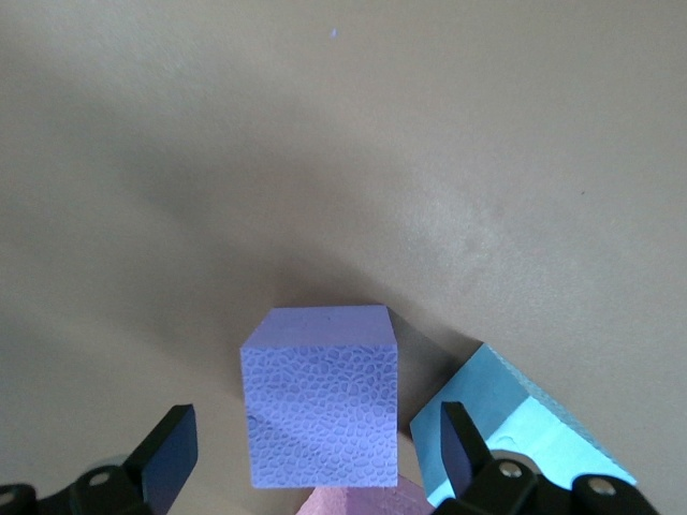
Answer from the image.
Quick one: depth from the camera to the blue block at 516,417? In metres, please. 0.165 metres.
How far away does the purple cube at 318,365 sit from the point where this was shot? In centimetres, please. 16.0 centimetres.
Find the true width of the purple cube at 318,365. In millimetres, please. 59 millimetres.
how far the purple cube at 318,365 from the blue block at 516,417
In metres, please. 0.082 metres.
